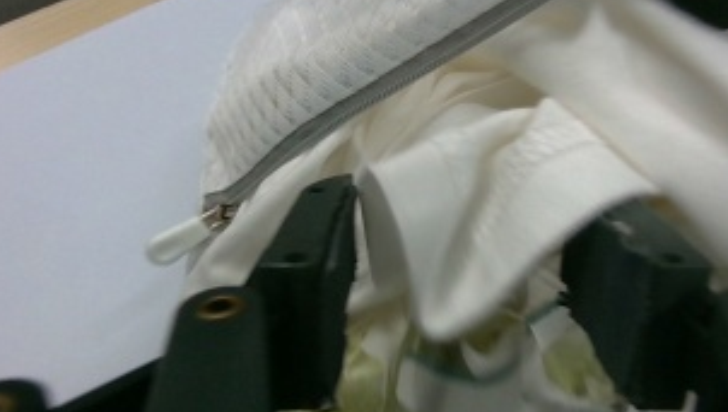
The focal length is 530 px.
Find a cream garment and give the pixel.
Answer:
(488,191)

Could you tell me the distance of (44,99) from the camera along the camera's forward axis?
0.326 meters

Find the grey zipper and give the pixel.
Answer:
[427, 61]

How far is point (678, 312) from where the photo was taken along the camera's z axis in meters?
0.066

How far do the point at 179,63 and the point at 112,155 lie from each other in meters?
0.081

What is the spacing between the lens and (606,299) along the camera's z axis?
7.9 centimetres

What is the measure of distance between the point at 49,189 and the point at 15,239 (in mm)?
31

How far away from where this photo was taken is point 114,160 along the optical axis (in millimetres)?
295

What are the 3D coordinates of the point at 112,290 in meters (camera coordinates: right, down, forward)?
(-0.110, 0.037, 0.245)

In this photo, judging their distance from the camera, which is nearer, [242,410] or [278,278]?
[242,410]

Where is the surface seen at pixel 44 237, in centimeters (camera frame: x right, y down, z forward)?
(-15.0, 1.4, 26.5)

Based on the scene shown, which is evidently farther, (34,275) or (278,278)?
(34,275)

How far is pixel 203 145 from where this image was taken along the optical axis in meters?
0.299

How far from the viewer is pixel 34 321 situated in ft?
0.780

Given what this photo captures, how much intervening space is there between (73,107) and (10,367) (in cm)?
15.8

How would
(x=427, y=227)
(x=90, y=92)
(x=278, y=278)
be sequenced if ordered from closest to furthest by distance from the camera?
(x=278, y=278), (x=427, y=227), (x=90, y=92)

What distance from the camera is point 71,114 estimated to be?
0.318 metres

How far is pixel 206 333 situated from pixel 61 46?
1.191 feet

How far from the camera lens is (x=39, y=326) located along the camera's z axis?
0.237 metres
